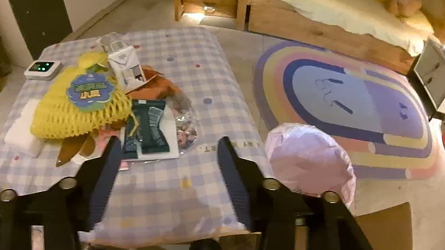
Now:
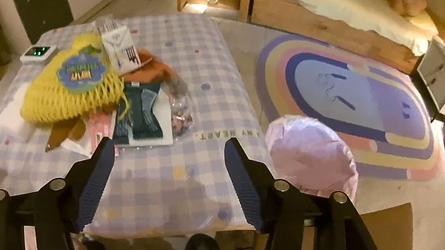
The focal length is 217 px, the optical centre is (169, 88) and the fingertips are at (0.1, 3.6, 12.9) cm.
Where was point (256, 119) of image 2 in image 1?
[256, 130]
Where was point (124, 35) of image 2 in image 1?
[130, 55]
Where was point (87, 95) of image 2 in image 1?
[97, 113]
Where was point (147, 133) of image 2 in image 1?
[155, 148]
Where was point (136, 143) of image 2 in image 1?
[144, 157]
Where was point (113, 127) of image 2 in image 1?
[123, 143]
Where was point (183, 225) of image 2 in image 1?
[191, 231]
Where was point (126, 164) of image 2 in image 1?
[136, 177]
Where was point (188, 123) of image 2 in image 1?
[192, 137]
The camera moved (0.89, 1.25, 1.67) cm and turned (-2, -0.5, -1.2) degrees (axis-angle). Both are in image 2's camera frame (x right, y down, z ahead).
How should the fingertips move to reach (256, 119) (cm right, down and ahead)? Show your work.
Match in image 1: (256, 130)
Lens distortion: small
Without the rotation = (256, 130) rotated by (2, 0.5, 1.2) degrees = (257, 124)
Shift in y = 124 − 119 = 5 px, too small to triangulate
Estimated depth ≈ 30.9 cm
Right of the camera ≈ 13.3 cm
Down from the camera ≈ 4.8 cm
Offset = (right, down, depth) − fingertips = (13.3, 4.8, 30.9) − (0.1, 3.6, 12.9) = (13.2, 1.2, 18.0) cm
Would the fingertips close on that exact spot? no
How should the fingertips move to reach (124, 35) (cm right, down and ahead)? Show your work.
Match in image 1: (130, 55)
Lens distortion: too large to triangulate
Estimated depth ≈ 27.6 cm
Right of the camera ≈ -5.9 cm
Down from the camera ≈ -6.9 cm
Offset = (right, down, depth) − fingertips = (-5.9, -6.9, 27.6) − (0.1, 3.6, 12.9) = (-6.0, -10.5, 14.7) cm
Would the fingertips close on that exact spot? no
